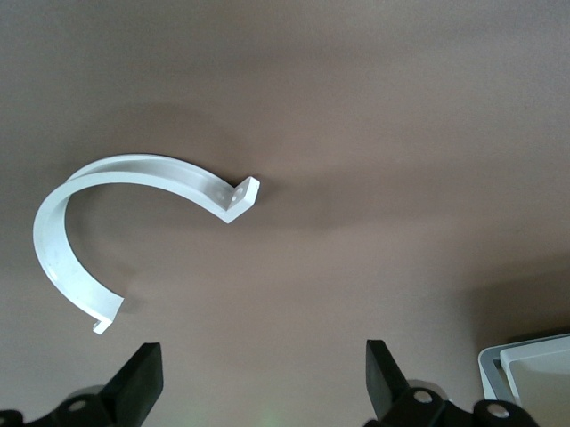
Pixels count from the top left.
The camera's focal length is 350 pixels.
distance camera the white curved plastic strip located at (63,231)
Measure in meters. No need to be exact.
0.25 meters
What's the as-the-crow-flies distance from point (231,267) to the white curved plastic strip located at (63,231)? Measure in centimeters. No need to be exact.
13 centimeters
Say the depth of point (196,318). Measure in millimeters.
314 millimeters
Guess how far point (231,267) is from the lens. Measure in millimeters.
274 millimeters
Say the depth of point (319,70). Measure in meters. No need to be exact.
0.19 meters
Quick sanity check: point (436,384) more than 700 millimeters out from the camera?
no
